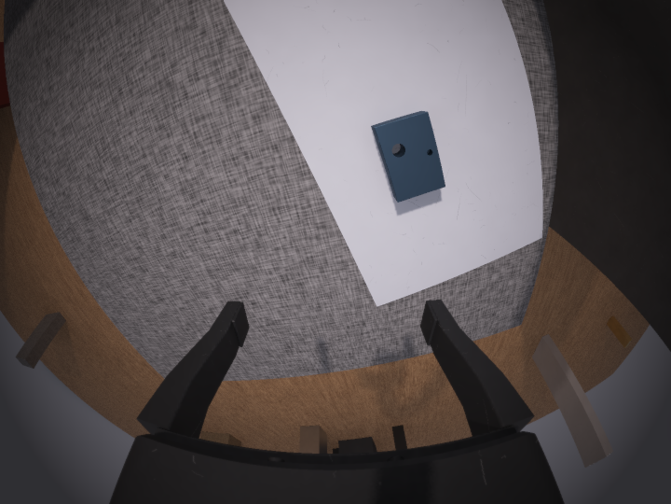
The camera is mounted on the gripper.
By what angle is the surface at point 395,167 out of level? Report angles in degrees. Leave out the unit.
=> 0
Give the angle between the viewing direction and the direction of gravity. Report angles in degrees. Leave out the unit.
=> 32
